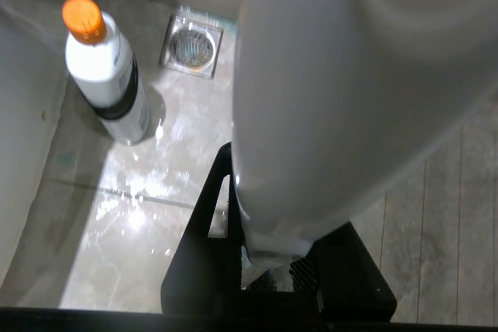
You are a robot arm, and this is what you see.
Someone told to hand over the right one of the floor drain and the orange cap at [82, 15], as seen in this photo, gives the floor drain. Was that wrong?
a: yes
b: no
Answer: b
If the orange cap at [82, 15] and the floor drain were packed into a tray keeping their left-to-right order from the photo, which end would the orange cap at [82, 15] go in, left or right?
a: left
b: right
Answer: a
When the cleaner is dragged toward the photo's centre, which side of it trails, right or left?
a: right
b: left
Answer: b
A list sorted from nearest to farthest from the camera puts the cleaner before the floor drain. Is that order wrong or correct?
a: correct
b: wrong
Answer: a
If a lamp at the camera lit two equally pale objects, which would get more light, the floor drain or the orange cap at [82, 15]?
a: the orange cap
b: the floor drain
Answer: a
